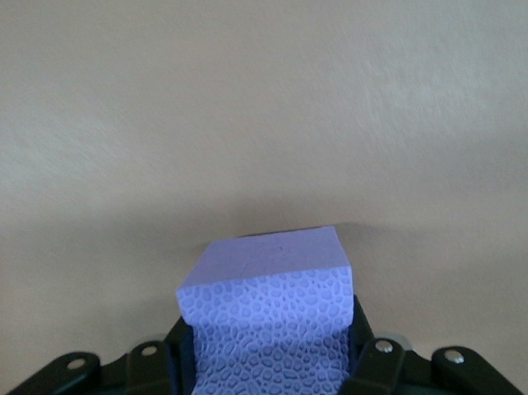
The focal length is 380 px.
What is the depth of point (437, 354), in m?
0.108
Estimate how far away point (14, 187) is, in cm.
19.7
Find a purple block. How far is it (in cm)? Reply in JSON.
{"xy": [266, 300], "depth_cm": 12.9}
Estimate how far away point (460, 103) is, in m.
0.193
